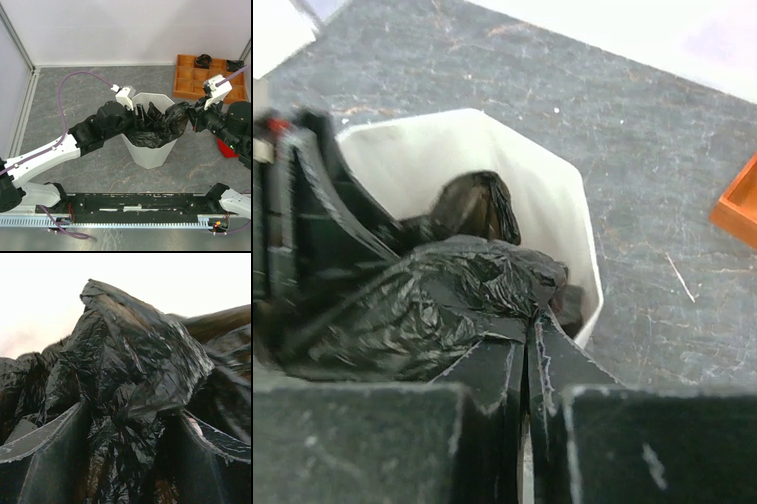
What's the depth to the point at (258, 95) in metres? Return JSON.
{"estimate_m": 0.214}
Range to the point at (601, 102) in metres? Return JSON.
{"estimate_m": 0.671}
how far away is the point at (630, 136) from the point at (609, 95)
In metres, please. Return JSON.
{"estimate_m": 0.082}
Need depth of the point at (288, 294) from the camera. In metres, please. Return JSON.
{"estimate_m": 0.216}
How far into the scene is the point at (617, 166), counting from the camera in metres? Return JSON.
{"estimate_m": 0.618}
